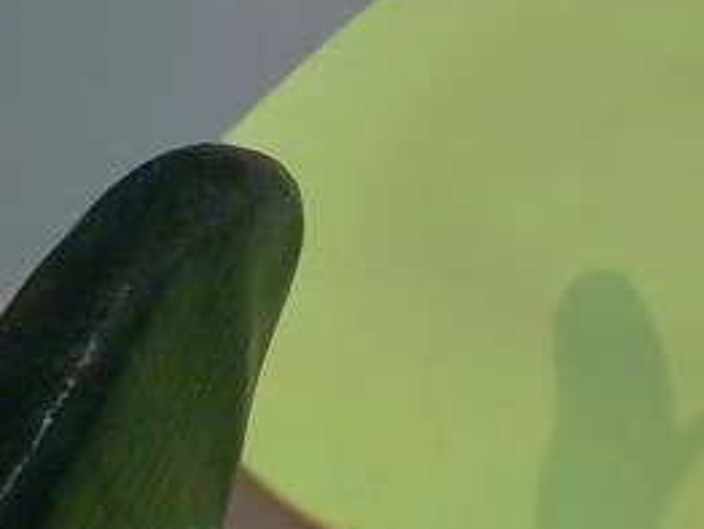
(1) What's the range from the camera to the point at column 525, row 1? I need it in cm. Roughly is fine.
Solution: 28 centimeters or so.
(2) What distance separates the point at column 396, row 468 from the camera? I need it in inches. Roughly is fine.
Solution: Estimated at 7 inches.
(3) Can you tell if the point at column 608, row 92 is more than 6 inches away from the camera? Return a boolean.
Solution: true
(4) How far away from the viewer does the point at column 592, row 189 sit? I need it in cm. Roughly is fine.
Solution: Its depth is about 22 centimeters.
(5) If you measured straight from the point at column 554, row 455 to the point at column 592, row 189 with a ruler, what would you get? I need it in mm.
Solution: 66 millimeters
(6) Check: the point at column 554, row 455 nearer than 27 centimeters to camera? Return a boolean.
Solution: true
